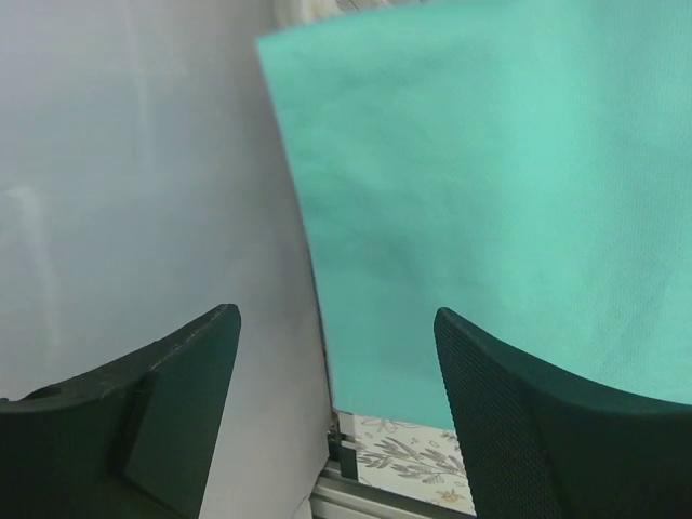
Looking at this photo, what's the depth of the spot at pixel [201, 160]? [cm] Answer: 20.0 cm
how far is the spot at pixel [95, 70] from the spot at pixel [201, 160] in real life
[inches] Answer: 2.4 in
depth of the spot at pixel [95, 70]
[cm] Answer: 14.7 cm
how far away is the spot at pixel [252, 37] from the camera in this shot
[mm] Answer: 227 mm
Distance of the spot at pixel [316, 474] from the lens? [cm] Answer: 35.1 cm
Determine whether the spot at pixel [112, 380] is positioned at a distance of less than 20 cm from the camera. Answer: yes
